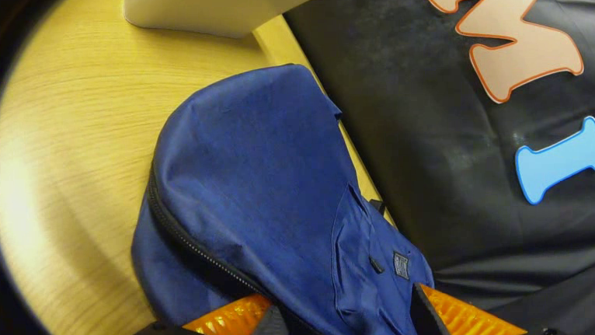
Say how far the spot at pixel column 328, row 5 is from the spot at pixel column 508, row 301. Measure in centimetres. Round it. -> Roughly 117 centimetres.
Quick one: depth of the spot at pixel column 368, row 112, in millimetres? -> Roughly 541 millimetres.
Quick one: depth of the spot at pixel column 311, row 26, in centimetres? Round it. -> Roughly 55 centimetres.
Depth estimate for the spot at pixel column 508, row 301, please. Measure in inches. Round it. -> Roughly 19 inches.
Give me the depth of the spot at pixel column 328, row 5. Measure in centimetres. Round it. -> Roughly 51 centimetres.
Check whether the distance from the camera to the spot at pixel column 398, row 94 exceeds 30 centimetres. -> Yes.
